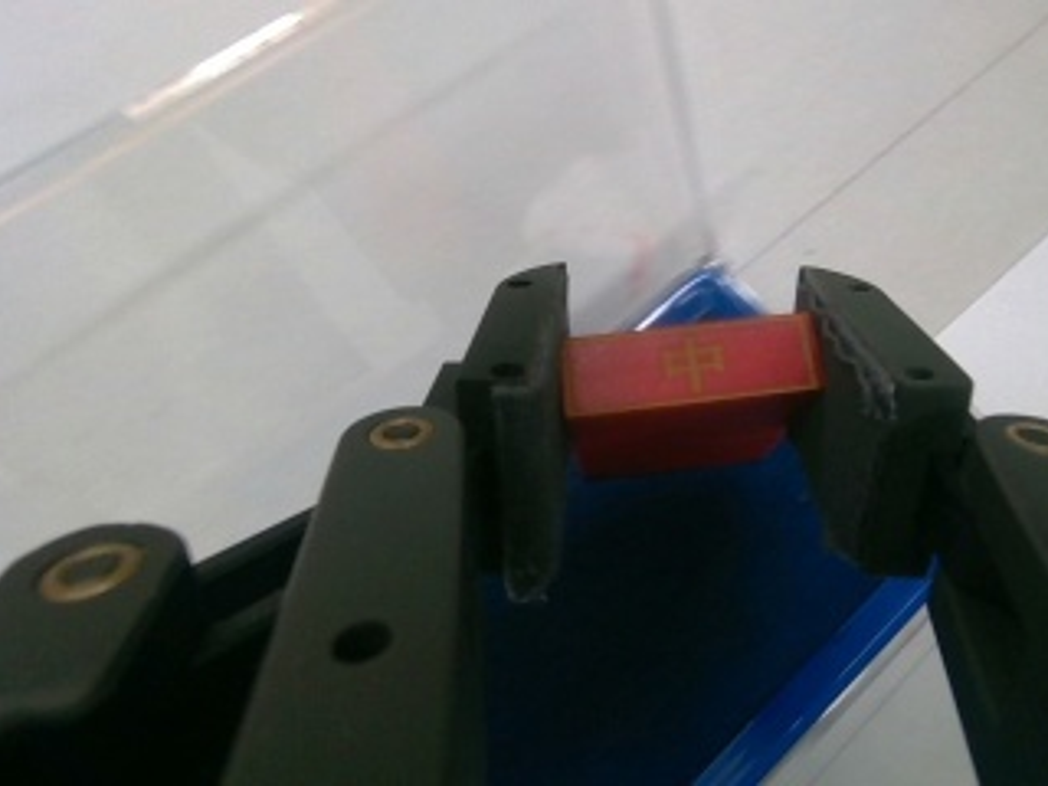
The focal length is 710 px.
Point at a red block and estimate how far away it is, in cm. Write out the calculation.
Pixel: (682, 394)
Endpoints: (568, 410), (819, 381)
Apparent size = √((819 − 568)² + (410 − 381)²) = 253 px
Actual size ≈ 3.5 cm
Distance from the camera = focal length × actual size / apparent size = 710 × 3.5 / 253 = 9.8 cm
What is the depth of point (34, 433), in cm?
16.2
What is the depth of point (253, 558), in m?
0.074
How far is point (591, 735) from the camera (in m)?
0.130
